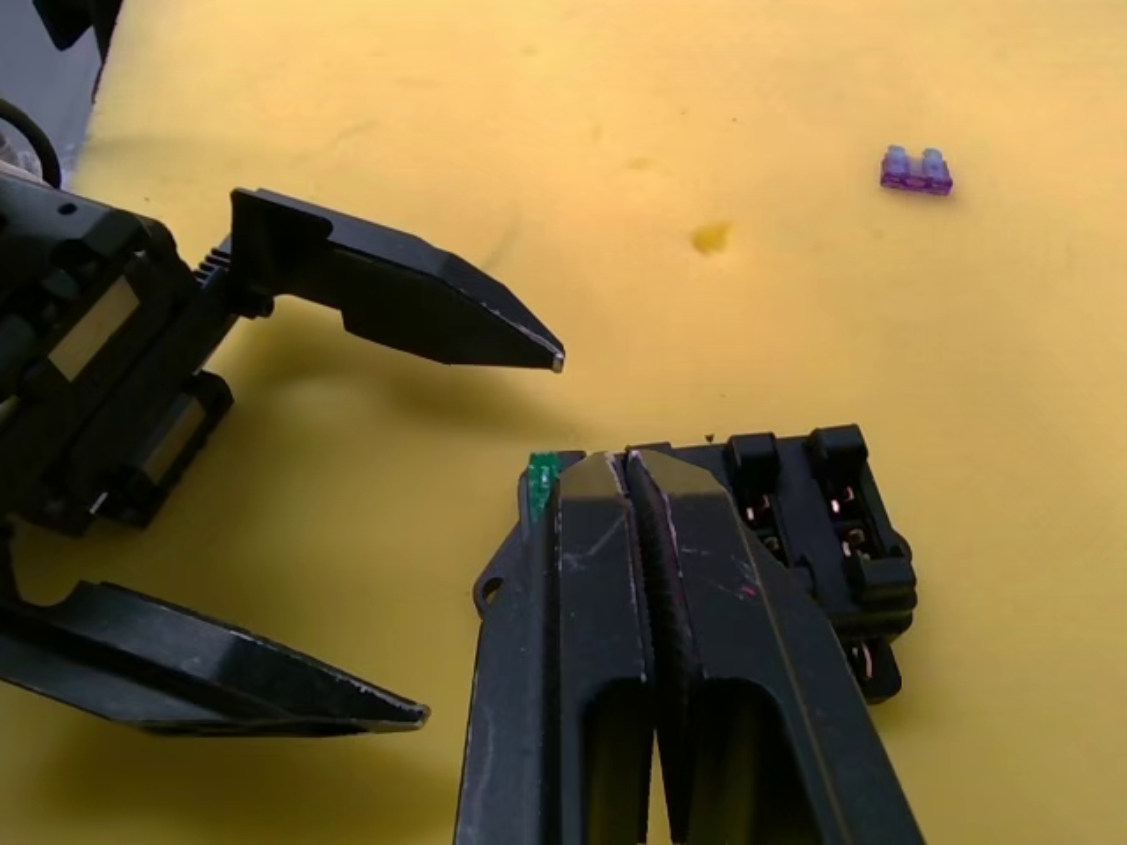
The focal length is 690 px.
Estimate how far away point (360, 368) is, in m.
0.175
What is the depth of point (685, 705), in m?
0.060
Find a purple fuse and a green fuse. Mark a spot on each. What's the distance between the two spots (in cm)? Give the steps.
Purple fuse: pixel (925, 175), depth ≈ 19.8 cm
Green fuse: pixel (541, 462), depth ≈ 14.8 cm
Gap across the image ≈ 13.5 cm
Depth gap = 19.8 - 14.8 = 5.0 cm
Total distance = √(gap across the image² + depth gap²) = √(13.5² + 5.0²) = 14.4 cm
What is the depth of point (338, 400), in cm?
17.1
